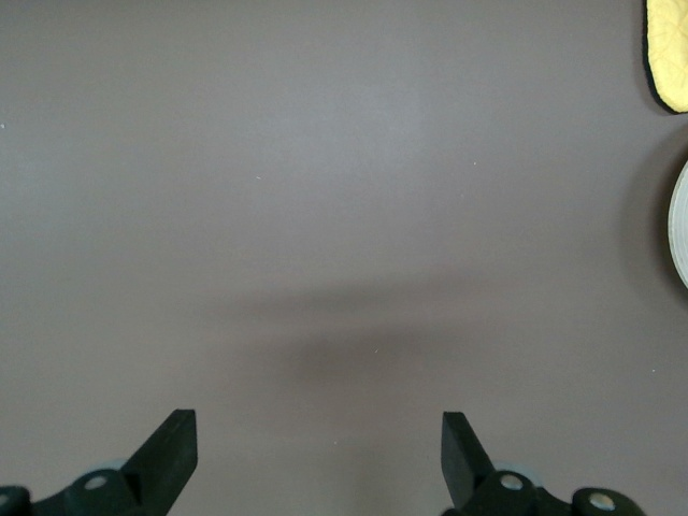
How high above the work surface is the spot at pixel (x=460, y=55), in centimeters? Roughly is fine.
Its height is 0 centimetres.
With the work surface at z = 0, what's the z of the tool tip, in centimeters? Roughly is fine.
The tips are 40 centimetres up.
